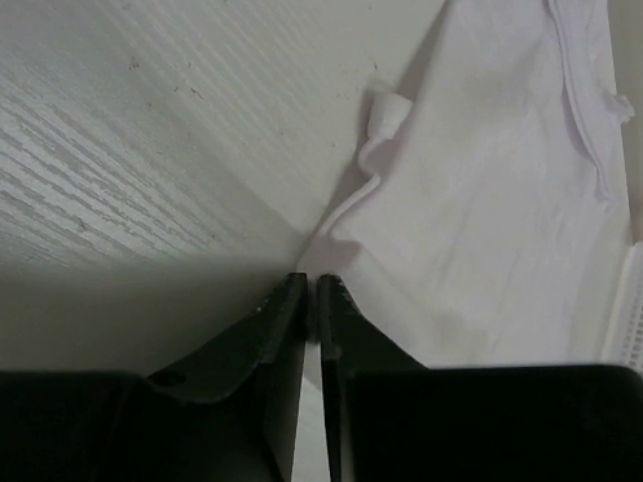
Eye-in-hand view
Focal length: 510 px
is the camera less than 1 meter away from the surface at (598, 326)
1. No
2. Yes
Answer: 2.
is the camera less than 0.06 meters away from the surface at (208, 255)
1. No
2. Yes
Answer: 1.
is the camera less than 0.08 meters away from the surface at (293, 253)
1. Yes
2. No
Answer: 2.
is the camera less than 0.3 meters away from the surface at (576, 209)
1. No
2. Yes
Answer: 1.
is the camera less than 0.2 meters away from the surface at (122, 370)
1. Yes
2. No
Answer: 1.
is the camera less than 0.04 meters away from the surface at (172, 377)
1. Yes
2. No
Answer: 2.
